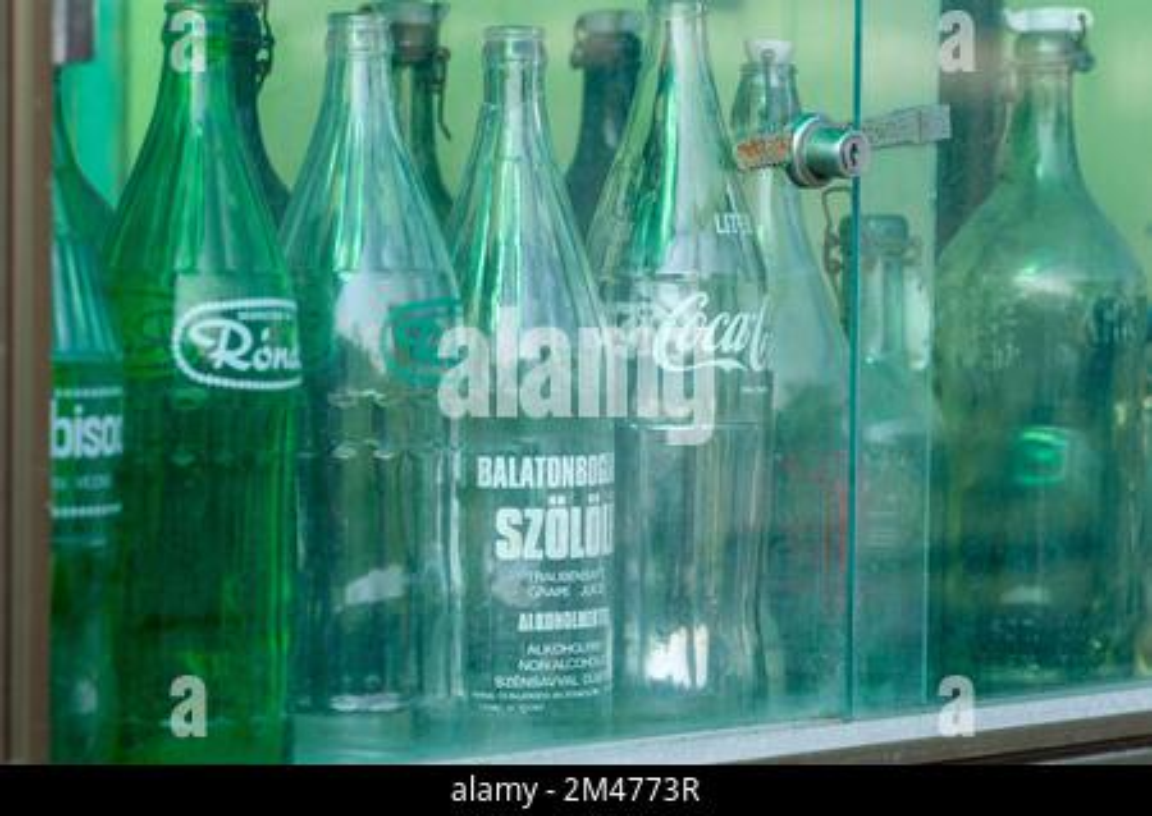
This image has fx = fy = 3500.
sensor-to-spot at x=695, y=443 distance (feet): 5
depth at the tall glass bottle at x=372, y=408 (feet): 5
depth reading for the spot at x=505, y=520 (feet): 5
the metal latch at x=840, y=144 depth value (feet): 5
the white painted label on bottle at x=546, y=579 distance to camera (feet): 5
